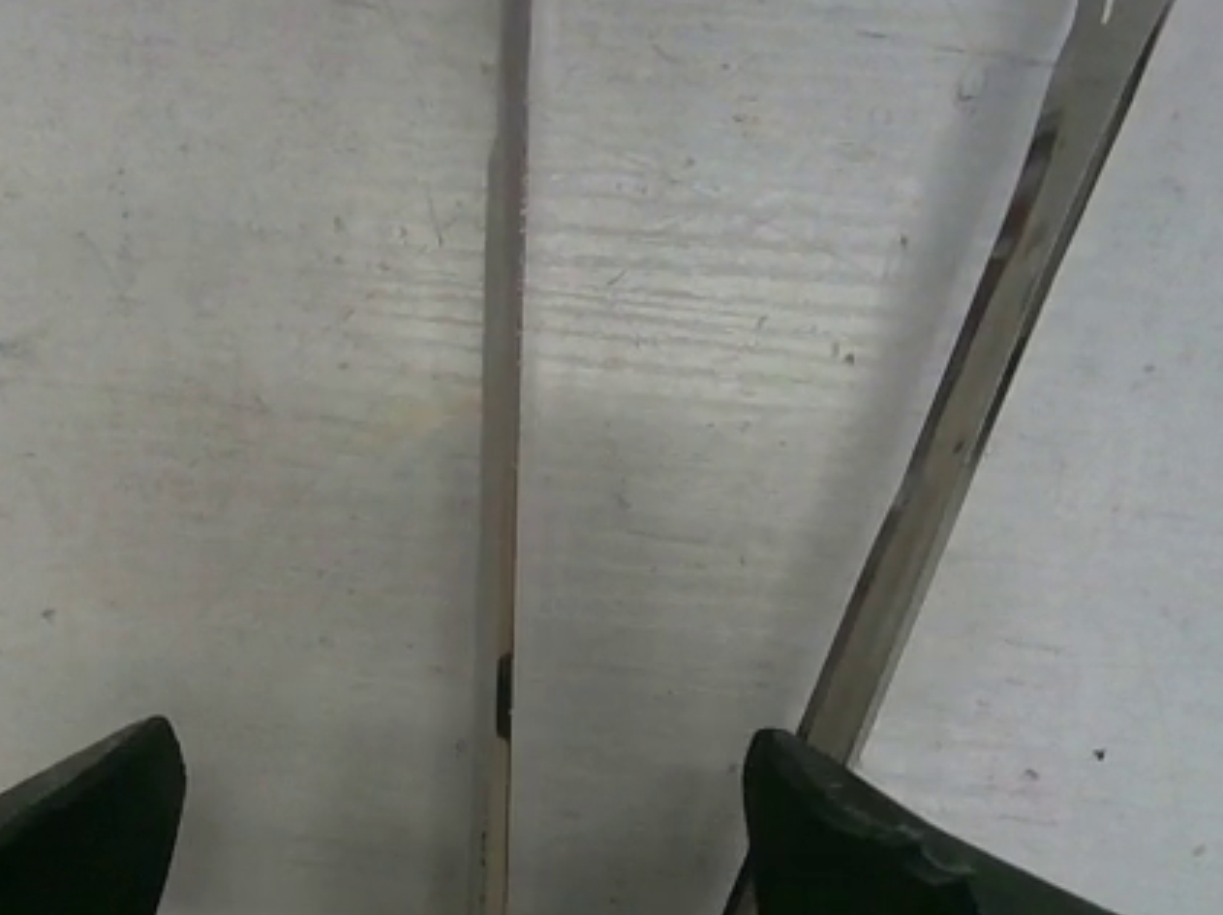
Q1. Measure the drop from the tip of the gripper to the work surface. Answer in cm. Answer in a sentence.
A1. The fingertips are 2.4 cm off the work surface.

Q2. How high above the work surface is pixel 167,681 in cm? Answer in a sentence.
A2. Measured up from the work surface, pixel 167,681 is at 0.0 cm.

